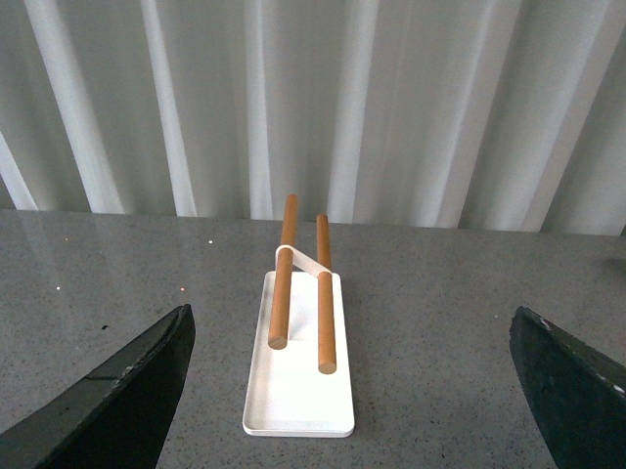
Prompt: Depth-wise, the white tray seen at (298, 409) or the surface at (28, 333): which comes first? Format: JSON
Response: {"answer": "white tray seen at (298, 409)"}

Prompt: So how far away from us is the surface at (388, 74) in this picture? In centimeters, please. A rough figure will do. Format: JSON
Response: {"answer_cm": 58}

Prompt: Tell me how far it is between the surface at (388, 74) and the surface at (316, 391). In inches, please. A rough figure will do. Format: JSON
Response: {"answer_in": 18}

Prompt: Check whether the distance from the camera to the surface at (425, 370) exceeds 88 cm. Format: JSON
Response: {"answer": false}

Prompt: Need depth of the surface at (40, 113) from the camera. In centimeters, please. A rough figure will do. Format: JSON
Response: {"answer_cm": 66}

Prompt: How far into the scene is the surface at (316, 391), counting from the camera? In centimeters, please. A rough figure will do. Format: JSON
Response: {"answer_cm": 40}

